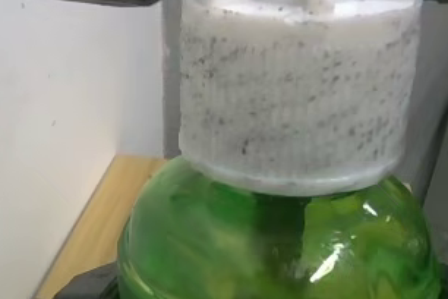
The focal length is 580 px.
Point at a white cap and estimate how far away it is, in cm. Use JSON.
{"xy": [299, 22], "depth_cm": 5.5}
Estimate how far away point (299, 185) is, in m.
0.060
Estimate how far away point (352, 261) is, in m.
0.065
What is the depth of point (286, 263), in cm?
6.4
